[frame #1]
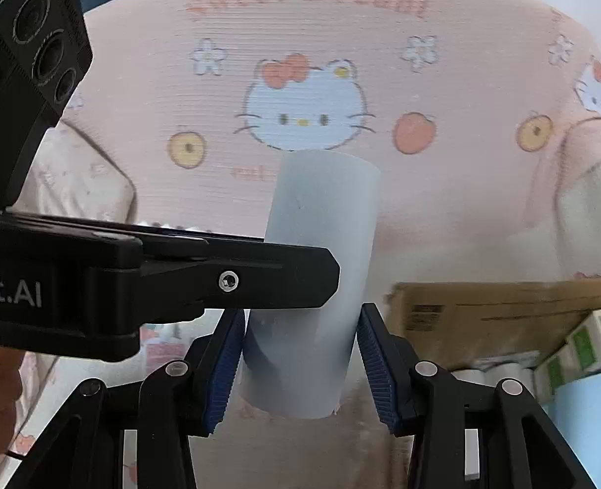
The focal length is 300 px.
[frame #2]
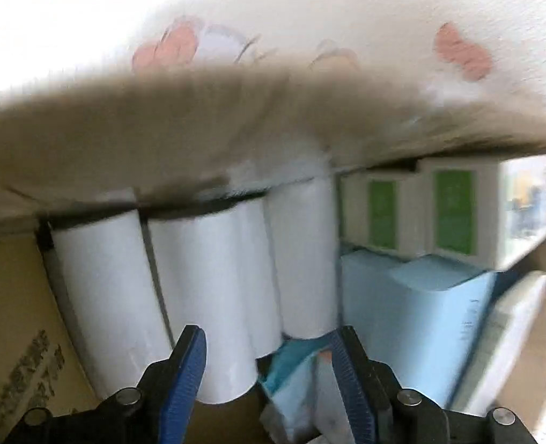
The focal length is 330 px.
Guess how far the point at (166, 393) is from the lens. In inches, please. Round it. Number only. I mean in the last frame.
3
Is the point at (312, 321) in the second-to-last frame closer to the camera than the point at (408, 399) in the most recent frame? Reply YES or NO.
NO.
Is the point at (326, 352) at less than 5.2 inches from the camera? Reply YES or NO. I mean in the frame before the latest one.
YES.
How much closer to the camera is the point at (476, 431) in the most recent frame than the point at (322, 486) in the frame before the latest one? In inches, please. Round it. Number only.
5
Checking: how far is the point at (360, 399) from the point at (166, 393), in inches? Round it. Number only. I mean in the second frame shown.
2
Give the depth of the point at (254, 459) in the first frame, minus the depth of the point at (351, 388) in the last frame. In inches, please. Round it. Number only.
5
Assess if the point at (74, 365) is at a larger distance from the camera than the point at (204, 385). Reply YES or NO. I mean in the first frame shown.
YES.
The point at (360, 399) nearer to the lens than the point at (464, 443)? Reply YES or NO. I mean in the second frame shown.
NO.
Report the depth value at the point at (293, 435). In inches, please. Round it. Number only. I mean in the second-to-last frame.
9
